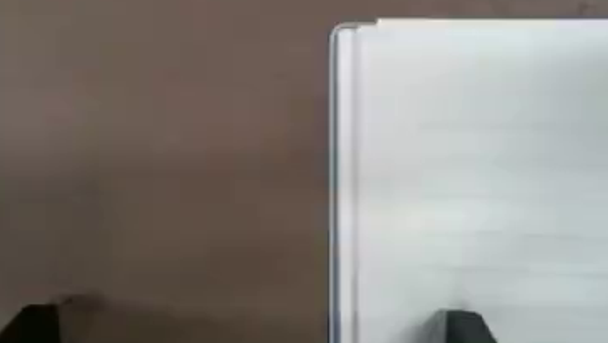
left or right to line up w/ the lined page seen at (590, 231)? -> I'm going with right.
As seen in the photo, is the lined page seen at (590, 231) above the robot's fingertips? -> Yes.
